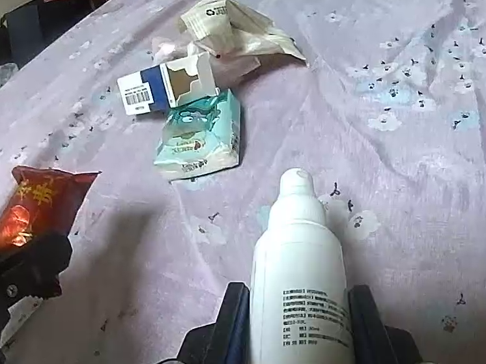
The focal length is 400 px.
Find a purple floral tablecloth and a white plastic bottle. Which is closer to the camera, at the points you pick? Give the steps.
Purple floral tablecloth: pixel (465, 132), depth ~ 23.1 cm
White plastic bottle: pixel (299, 308), depth ~ 10.3 cm
Compare the depths: 10.3 < 23.1
Answer: white plastic bottle
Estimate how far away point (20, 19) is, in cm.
107.6
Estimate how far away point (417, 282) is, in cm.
17.0
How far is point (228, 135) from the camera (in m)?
0.257
